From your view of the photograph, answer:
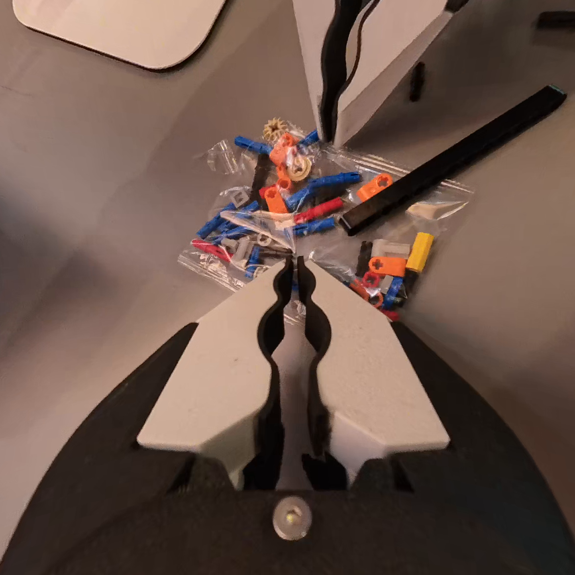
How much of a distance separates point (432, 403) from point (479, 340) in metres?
0.077

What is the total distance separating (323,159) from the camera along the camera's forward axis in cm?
15.9

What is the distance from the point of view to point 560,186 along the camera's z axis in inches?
5.14

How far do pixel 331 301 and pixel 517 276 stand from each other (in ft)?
0.278

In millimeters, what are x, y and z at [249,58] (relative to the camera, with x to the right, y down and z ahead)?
(-20, -125, 181)

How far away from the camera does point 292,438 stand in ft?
0.470

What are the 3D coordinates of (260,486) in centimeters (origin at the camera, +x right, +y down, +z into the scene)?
(-1.2, 9.1, 14.4)

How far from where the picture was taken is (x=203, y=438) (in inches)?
2.51

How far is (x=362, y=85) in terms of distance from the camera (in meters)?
0.117

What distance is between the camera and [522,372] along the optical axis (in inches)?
4.88

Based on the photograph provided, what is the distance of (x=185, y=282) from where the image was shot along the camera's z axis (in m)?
0.170

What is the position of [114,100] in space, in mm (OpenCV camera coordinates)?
(-105, -113, 202)

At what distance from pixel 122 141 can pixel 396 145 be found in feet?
0.514

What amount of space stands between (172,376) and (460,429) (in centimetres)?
6.5

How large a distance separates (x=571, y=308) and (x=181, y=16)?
25.1 cm

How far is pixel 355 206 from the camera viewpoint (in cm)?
15.0

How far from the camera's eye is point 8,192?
214 millimetres

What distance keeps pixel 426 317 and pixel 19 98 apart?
0.954 feet
